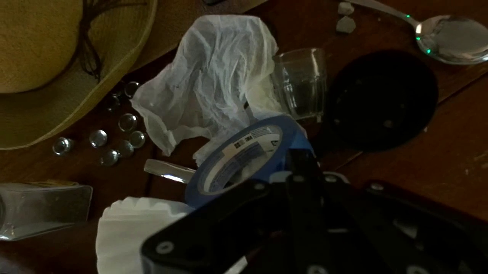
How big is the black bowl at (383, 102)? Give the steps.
Real span ~ 8.6 cm
Edge pixels: (346, 65), (417, 135)
Apparent span = sqrt((417 - 346)**2 + (135 - 65)**2) = 100 px
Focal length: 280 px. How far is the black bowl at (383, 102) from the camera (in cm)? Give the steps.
Depth = focal length * real span / apparent span = 280 * 8.6 / 100 = 24.1 cm
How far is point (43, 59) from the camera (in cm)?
27.2
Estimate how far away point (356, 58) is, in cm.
24.9
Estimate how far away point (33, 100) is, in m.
0.319
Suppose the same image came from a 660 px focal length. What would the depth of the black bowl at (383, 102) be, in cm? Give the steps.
Depth = focal length * real span / apparent span = 660 * 8.6 / 100 = 56.8 cm
